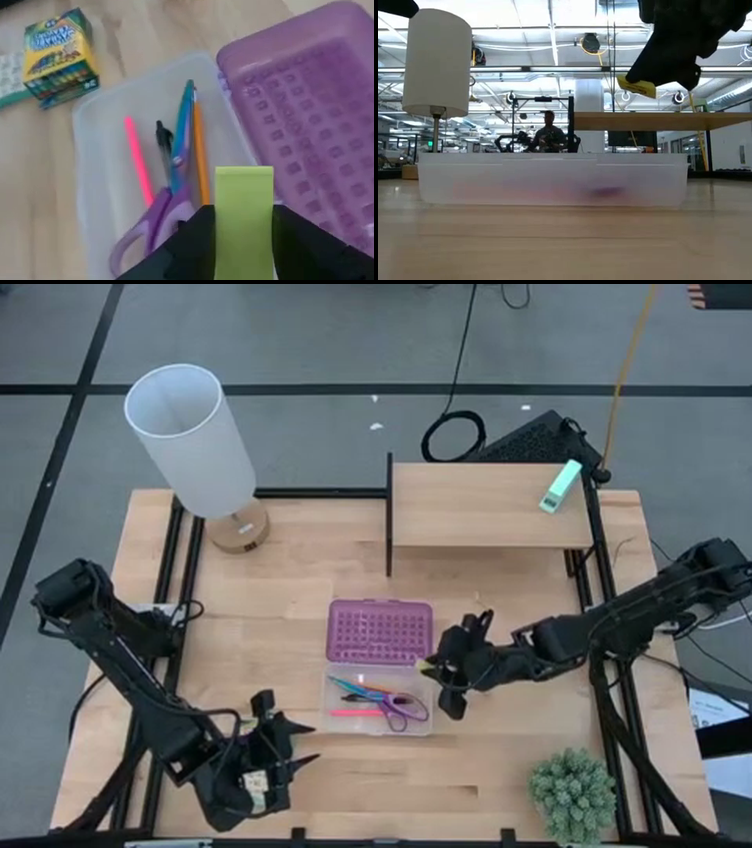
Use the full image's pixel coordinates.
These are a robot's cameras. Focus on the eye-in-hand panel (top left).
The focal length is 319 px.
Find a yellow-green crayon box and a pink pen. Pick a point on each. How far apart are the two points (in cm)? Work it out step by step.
Yellow-green crayon box: pixel (57, 57), depth ≈ 34.2 cm
Pink pen: pixel (137, 157), depth ≈ 28.0 cm
Difference in the image plane ≈ 14.9 cm
Depth difference = 34.2 − 28.0 = 6.2 cm
Distance = √(difference in the image plane² + depth difference²) = √(14.9² + 6.2²) = 16.1 cm
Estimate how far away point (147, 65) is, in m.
0.343
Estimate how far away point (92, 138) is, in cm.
28.9
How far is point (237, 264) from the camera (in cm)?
10.7
